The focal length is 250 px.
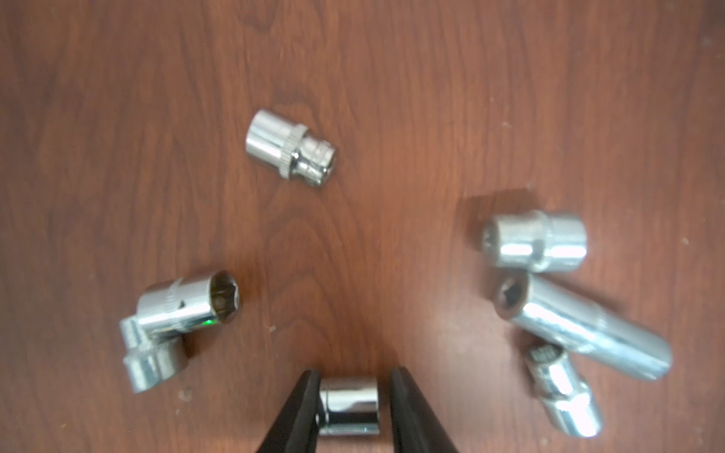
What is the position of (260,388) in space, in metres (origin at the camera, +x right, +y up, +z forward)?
(-0.038, -0.058, 0.100)

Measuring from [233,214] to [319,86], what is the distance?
5.3cm

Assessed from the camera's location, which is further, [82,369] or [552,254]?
[82,369]

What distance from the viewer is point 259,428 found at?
102 mm

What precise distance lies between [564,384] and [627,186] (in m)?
0.07

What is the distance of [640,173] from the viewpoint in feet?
0.29

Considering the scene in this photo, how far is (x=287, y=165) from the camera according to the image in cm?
7.8

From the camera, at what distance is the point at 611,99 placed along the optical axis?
8.5 cm

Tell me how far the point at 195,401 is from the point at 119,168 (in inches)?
3.51

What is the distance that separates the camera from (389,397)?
9.9 centimetres

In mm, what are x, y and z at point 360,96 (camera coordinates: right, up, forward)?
(1, 44, 88)

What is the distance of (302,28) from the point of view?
0.09m

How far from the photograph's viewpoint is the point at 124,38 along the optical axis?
8.9cm

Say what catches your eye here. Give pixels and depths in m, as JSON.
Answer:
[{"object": "desktop", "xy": [352, 59], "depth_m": 0.087}]

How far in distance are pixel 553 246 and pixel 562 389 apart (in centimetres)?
4.8

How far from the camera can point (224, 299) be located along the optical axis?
0.09 m
